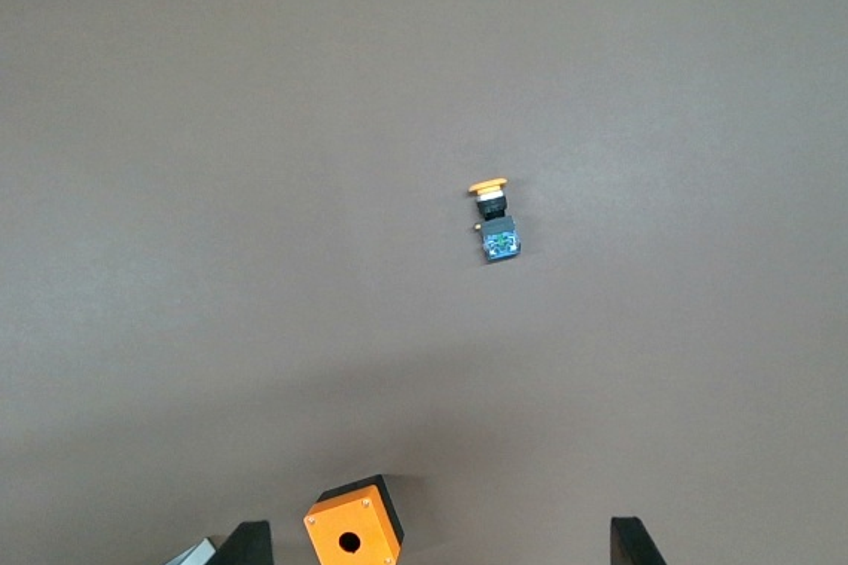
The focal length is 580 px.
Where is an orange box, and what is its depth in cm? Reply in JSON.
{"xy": [356, 531], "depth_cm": 56.5}
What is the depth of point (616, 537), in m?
0.14
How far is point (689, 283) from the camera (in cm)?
59.2
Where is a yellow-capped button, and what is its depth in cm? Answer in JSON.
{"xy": [496, 219], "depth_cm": 56.5}
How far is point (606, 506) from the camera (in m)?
0.62
